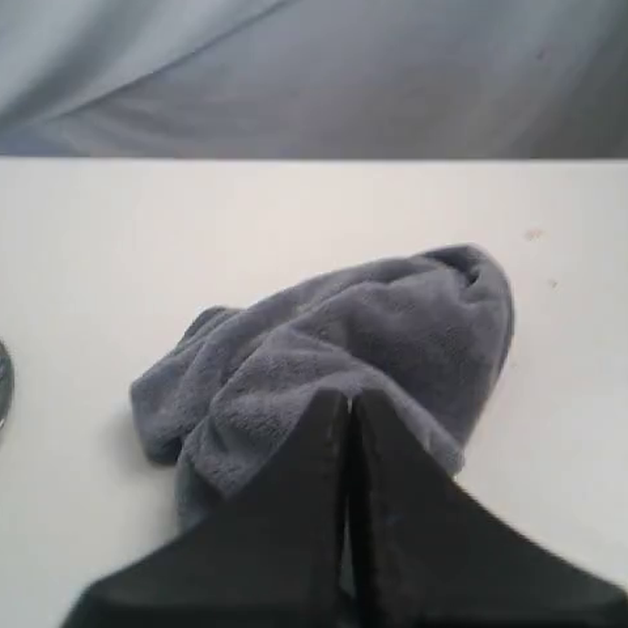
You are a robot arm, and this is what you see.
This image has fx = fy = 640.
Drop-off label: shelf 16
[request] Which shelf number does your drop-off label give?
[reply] Shelf 16
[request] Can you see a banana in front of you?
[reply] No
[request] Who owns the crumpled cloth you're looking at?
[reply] I can't tell from the photo
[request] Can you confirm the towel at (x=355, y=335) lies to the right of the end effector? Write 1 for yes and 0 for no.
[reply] 1
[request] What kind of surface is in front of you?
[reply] A plain white tabletop
